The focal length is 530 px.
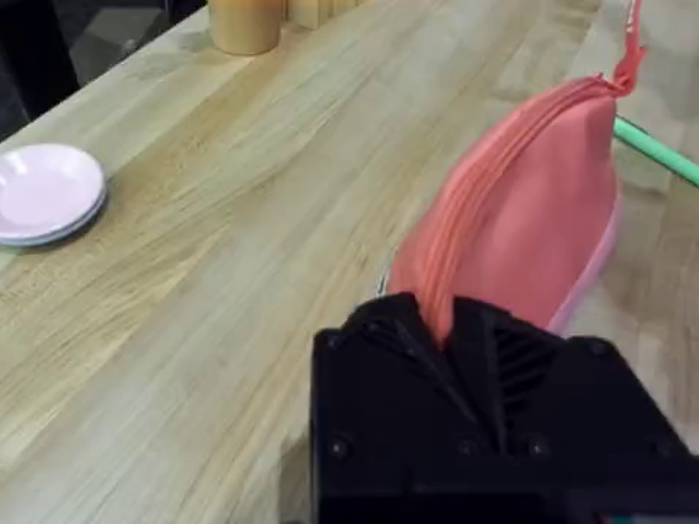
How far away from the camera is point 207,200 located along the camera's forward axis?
1.084 ft

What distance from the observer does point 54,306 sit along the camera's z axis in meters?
0.271

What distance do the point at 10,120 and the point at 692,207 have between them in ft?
6.209

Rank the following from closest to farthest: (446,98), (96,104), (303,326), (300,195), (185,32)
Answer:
(303,326) → (300,195) → (96,104) → (446,98) → (185,32)

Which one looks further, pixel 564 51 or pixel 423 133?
pixel 564 51

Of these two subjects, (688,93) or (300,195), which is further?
(688,93)

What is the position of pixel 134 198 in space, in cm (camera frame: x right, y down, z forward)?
(-13.6, -4.0, 32.5)

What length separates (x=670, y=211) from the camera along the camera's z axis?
1.190ft

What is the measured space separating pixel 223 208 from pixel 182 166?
0.050m

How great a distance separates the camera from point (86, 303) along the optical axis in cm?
27.4

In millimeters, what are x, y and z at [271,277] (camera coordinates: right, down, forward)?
(-44, 9, 298)

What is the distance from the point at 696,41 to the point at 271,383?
0.498 m

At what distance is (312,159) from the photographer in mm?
363

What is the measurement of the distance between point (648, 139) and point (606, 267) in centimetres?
12.6

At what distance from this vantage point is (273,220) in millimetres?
324

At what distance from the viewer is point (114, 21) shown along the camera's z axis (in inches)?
75.93

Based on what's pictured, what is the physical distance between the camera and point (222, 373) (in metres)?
0.258

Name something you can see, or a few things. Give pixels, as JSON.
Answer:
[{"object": "red pull cord", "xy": [628, 42]}, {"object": "fabric", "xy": [523, 204]}]
